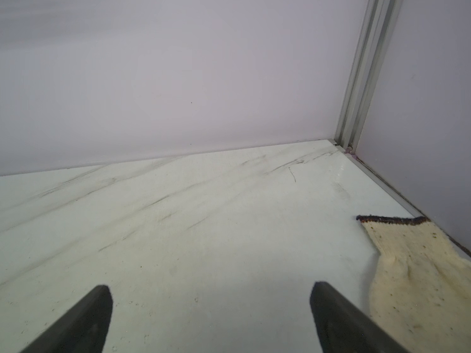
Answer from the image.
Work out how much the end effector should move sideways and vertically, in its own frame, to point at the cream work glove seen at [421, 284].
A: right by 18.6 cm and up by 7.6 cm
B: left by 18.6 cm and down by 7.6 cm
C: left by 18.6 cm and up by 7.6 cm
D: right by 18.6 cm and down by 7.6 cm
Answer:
D
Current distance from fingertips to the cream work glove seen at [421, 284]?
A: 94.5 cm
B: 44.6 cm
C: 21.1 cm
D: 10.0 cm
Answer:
C
